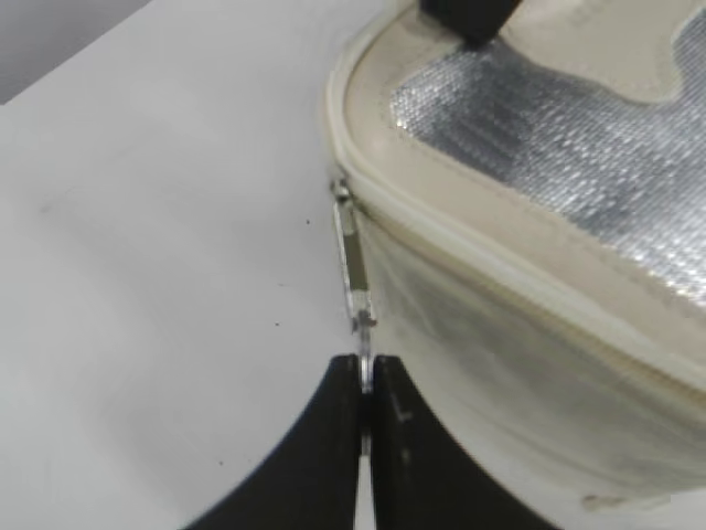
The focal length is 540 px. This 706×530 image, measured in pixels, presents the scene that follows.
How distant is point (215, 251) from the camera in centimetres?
24.1

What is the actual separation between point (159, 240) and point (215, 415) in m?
0.084

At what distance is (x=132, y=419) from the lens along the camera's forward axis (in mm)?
209

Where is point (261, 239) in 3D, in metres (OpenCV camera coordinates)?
(-0.042, -0.005, 0.243)

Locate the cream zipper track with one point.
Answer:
[519, 271]

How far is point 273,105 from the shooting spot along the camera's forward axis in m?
0.275

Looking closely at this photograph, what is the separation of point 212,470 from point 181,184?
12.9cm

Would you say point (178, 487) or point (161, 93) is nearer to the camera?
point (178, 487)

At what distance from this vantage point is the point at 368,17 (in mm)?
298

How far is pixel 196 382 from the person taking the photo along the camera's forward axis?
214 mm

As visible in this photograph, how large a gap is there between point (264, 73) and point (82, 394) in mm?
175

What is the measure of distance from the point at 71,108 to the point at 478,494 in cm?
28.2

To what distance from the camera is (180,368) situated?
217mm

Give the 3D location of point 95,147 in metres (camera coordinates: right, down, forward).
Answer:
(-0.128, -0.050, 0.267)

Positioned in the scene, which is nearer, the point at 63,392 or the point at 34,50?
the point at 63,392

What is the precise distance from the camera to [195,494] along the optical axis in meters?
0.197

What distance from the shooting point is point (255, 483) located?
0.072 meters
